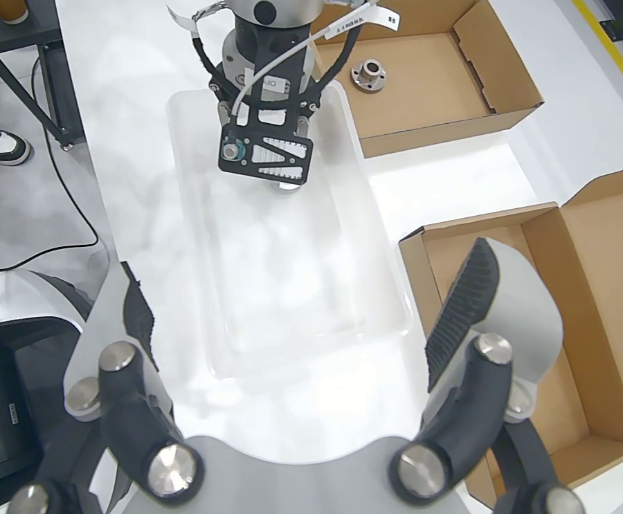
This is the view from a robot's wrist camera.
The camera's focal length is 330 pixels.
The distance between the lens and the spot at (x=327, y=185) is 44.4 cm.
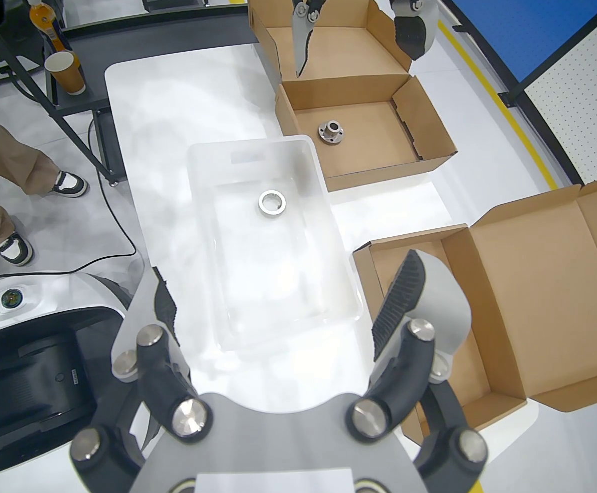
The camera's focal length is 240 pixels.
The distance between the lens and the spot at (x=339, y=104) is 53.8 cm.
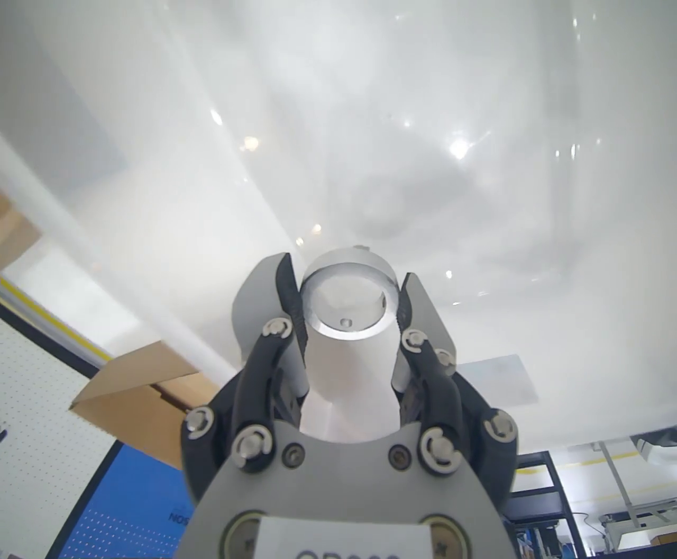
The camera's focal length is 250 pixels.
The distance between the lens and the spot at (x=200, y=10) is 10.4 cm.
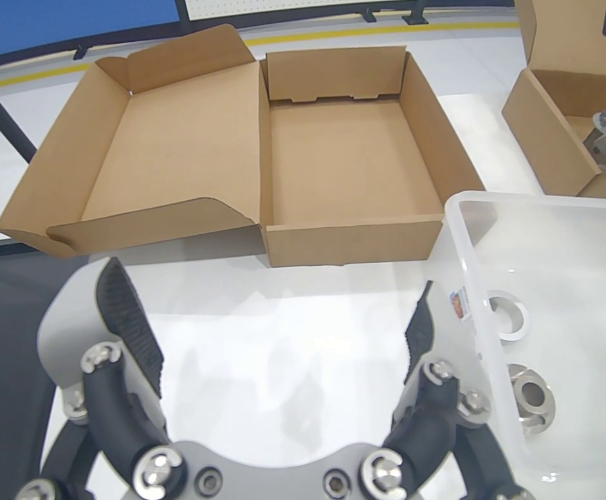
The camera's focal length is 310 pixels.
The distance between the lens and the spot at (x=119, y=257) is 32.4 cm.
